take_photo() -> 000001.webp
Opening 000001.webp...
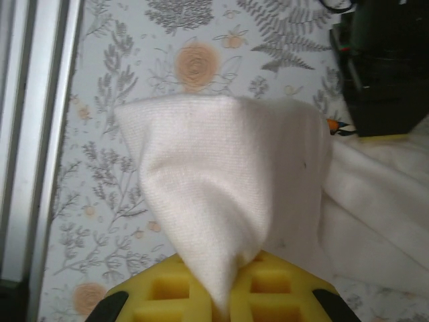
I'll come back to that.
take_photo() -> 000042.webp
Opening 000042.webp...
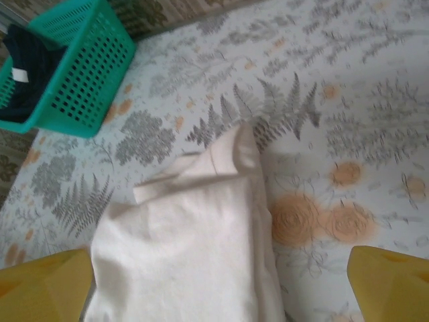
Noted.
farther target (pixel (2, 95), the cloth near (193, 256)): Pixel (2, 95)
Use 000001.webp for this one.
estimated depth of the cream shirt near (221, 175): 69 mm
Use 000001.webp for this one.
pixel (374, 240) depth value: 253 mm
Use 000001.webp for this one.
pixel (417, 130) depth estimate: 242 mm
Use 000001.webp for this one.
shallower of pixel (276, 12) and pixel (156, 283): Pixel (156, 283)
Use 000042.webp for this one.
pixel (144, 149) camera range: 360 mm
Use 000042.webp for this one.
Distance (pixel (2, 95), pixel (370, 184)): 705 mm
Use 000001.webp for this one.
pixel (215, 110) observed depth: 65 mm
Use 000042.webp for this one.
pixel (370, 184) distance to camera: 195 mm
